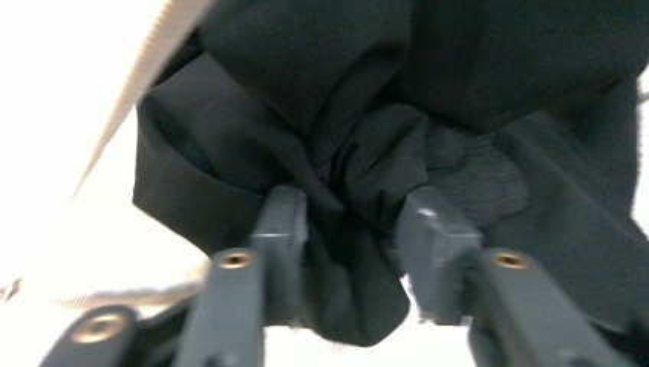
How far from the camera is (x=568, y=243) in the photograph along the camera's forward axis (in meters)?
0.136

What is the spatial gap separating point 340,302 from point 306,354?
0.176 ft

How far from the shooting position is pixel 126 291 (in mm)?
145

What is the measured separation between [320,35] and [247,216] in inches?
2.09

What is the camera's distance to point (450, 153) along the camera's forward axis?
0.389 ft

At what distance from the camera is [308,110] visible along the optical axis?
88mm

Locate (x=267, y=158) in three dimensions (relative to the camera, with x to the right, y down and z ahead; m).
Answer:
(-0.017, -0.008, 0.098)

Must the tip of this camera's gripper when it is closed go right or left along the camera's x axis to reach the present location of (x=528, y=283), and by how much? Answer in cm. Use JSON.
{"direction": "right", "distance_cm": 2.7}

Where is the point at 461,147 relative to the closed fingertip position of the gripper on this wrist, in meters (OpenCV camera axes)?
(0.040, -0.021, 0.007)

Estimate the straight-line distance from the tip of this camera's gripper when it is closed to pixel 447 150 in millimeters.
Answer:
39

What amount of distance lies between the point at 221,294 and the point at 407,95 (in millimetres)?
83

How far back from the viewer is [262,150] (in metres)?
0.096

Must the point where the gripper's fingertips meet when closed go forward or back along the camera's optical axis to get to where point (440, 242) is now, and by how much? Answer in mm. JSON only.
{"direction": "back", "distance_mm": 43}

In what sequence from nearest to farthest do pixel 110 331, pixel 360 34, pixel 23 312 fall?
pixel 110 331 → pixel 360 34 → pixel 23 312

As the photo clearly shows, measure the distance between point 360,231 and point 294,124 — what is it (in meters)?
0.037

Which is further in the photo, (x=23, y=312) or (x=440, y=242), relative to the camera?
(x=23, y=312)

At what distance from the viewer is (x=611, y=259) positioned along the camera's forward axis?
13.4 cm

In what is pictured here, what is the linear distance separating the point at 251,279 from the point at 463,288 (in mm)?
44

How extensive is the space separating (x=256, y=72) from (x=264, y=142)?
0.068ft

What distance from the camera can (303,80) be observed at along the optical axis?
0.082 m

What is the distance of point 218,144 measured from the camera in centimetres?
9.5

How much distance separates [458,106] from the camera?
0.351 feet

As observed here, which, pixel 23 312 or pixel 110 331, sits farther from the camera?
pixel 23 312

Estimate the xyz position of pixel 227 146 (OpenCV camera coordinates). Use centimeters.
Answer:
(-2.8, -1.1, 9.5)

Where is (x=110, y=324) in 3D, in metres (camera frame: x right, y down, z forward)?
(-0.034, 0.023, 0.053)

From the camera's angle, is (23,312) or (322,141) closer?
(322,141)

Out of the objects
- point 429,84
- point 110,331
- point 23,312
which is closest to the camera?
point 110,331
